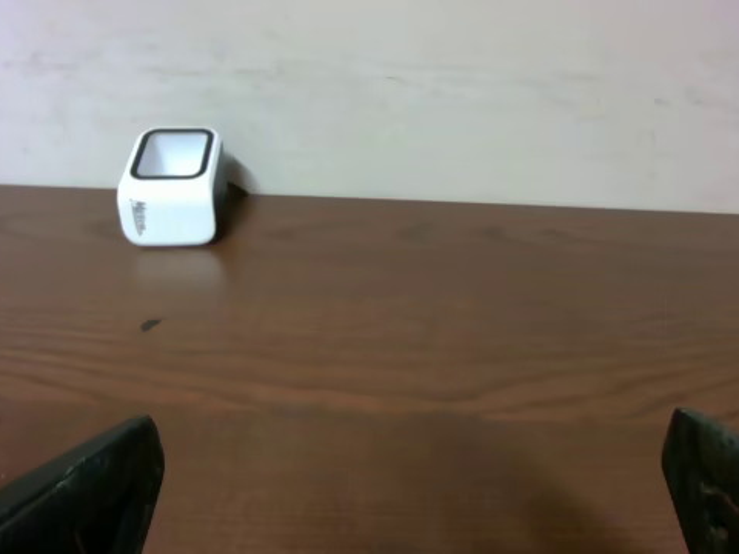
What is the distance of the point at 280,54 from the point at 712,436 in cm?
54.9

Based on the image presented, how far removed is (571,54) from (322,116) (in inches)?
10.88

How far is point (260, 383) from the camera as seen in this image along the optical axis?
1.128 feet

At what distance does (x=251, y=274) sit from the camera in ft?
1.525

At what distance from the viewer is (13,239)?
20.50 inches

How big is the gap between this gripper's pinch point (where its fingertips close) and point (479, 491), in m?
0.203

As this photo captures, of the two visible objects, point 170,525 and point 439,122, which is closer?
point 170,525

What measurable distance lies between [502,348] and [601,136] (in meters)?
0.322

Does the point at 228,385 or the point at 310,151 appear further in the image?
the point at 310,151

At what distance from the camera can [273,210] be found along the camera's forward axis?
0.584 metres

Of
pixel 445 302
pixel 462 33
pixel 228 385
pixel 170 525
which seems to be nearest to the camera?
pixel 170 525

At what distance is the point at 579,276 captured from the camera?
462mm

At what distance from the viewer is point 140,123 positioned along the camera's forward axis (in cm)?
58.9

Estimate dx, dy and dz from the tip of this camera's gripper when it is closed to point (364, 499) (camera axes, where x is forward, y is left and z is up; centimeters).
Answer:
(17.3, 0.9, -8.5)

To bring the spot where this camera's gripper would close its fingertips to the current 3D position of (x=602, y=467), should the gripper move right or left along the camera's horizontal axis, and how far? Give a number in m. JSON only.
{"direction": "right", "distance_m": 0.130}

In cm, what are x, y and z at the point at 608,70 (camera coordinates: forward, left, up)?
(51.2, -25.5, 22.1)

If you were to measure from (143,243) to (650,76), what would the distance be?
550 millimetres

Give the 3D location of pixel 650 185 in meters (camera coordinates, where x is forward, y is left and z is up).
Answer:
(0.573, -0.336, 0.110)

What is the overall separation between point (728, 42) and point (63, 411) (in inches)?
26.46

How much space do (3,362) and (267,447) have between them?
209 millimetres

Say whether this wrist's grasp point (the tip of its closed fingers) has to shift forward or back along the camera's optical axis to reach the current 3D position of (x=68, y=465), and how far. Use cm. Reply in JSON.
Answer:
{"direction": "back", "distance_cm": 1.8}

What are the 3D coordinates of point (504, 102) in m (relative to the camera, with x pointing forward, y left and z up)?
(0.540, -0.149, 0.193)

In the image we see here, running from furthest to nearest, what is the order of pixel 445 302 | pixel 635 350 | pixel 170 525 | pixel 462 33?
pixel 462 33 > pixel 445 302 > pixel 635 350 > pixel 170 525

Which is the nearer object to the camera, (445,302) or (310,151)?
(445,302)

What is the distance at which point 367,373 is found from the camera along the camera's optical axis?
353mm

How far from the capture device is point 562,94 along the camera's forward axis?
53.0 cm

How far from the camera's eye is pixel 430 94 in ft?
1.780
